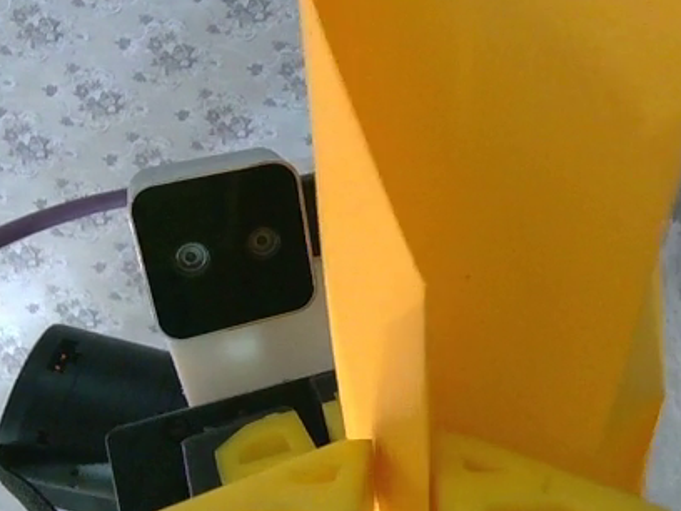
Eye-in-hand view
[request] Find the difference in distance from the camera, the spot at pixel <50, 57> versus the spot at pixel <126, 456>.
[reply] 46 cm
[request] So which is further, the spot at pixel <12, 112> or the spot at pixel <207, 460>?
[reply] The spot at pixel <12, 112>
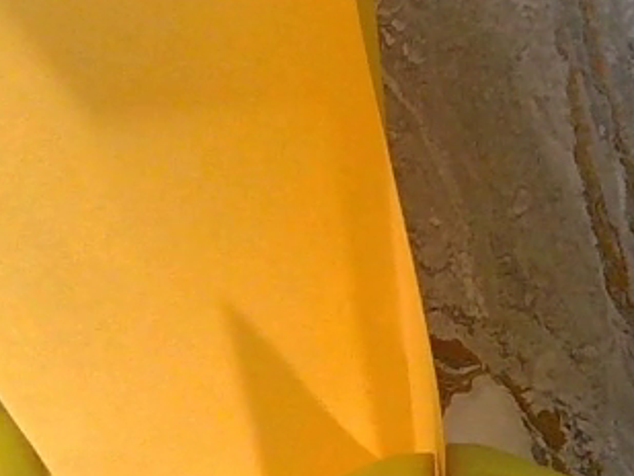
[request] So which is further, the spot at pixel <226, 399> or the spot at pixel <401, 470>?
[reply] The spot at pixel <226, 399>
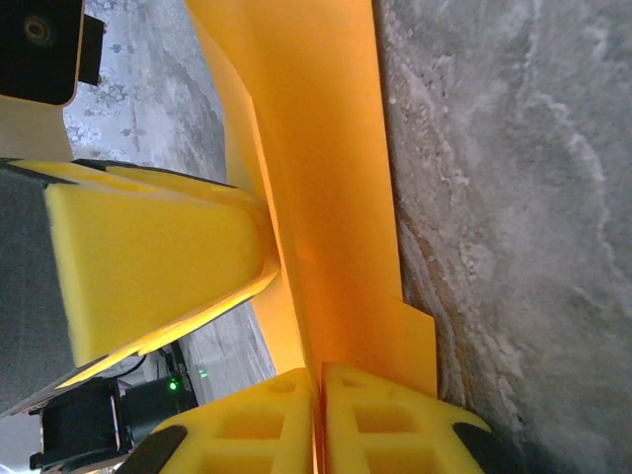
[request] So which is further, the spot at pixel <139, 71> or the spot at pixel <185, 279>?
[reply] The spot at pixel <139, 71>
